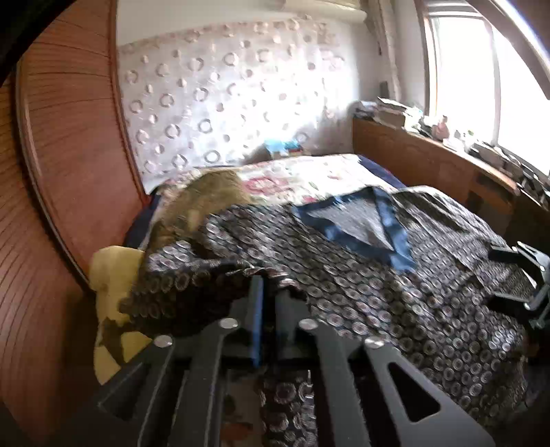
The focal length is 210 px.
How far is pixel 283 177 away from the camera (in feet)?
3.900

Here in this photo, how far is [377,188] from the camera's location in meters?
0.439

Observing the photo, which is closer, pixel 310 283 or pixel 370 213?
pixel 310 283

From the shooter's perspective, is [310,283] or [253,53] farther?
[253,53]

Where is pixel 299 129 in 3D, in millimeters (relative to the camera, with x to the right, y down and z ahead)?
(308, -1052, 1973)

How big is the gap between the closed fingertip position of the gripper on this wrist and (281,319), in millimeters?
48

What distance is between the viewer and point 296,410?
0.431 ft

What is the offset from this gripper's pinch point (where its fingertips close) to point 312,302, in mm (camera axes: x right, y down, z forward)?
(51, 46, 105)

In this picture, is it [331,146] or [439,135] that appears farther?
[331,146]

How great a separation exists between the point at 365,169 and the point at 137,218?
1365 millimetres

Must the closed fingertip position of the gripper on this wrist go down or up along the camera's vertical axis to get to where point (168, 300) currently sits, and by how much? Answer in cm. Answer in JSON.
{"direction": "down", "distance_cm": 3.2}

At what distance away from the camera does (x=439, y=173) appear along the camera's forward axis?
1.241m

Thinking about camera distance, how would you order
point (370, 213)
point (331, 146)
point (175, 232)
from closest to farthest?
point (175, 232)
point (370, 213)
point (331, 146)

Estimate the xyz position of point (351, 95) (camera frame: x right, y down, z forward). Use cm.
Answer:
(90.6, -151.8, 186.8)

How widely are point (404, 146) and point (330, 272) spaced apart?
185.7cm

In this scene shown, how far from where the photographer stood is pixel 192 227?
303 mm

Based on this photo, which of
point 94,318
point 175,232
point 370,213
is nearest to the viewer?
point 175,232

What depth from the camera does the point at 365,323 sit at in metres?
0.206

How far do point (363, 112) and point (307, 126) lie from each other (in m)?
0.679

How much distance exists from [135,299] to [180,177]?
1.171 meters

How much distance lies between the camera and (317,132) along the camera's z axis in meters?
2.030

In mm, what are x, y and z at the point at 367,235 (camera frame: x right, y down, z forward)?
(166, 4, 334)

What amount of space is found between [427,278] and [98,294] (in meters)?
0.647

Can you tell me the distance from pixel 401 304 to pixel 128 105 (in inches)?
89.42

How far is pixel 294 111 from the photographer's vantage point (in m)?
1.862

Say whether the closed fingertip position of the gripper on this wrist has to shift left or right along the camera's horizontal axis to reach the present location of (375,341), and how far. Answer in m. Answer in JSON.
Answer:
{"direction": "right", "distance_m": 0.038}

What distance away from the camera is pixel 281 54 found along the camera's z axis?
1494mm
